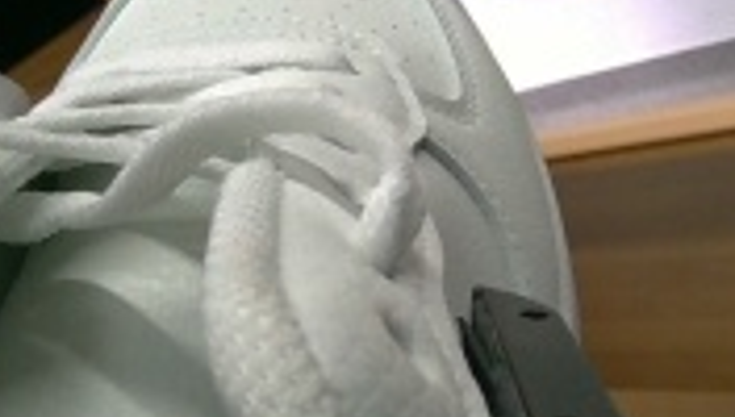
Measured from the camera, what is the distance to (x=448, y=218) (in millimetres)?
144

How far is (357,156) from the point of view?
11.1 centimetres

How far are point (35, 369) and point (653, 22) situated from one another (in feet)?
6.62

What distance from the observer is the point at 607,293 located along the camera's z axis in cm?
40.8

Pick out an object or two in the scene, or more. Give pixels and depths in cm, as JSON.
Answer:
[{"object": "tongue", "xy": [89, 398], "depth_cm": 10.7}]

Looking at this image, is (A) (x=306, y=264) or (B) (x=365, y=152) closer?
(A) (x=306, y=264)

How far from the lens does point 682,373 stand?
34.4cm

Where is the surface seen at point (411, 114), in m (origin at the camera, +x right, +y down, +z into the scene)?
(0.007, -0.014, 0.142)

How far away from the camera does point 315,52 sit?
0.469 ft

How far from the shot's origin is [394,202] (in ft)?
0.32

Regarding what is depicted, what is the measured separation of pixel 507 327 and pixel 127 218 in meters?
0.05

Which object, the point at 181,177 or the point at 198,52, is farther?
the point at 198,52

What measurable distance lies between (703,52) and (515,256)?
196.9cm

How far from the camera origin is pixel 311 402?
72mm

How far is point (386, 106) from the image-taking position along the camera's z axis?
13.9 centimetres

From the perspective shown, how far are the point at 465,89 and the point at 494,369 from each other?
0.282 feet

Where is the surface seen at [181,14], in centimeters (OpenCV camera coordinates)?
(-3.4, -3.5, 17.0)

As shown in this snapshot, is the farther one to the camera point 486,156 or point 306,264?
point 486,156
